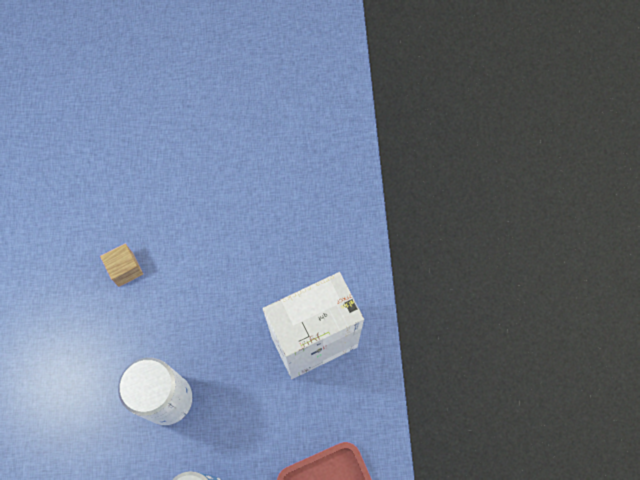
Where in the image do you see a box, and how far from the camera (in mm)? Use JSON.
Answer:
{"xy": [314, 325], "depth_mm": 798}

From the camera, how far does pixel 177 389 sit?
2.727 ft

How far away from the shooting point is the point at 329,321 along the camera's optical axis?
79.9 cm

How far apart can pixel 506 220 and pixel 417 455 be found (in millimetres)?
603

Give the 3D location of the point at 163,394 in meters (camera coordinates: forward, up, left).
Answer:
(0.811, -0.176, 0.178)

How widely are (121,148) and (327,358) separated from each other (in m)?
0.438

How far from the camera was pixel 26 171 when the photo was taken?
1041mm

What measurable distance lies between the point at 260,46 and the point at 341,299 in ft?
1.618

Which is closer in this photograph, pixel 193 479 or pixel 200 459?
pixel 193 479

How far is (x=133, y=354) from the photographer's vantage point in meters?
0.950

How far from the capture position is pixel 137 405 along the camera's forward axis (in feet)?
2.648

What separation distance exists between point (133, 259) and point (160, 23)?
1.336 ft

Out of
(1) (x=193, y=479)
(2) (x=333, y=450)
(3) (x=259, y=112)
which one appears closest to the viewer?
(1) (x=193, y=479)

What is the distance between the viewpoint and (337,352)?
3.004 feet

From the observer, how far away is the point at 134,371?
820 millimetres

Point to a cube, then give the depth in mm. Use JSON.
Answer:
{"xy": [121, 265], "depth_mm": 952}

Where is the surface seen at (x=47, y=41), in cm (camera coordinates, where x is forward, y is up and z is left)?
(111.7, 31.1, 42.7)

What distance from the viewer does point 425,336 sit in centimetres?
165.1

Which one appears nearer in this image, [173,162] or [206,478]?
[206,478]
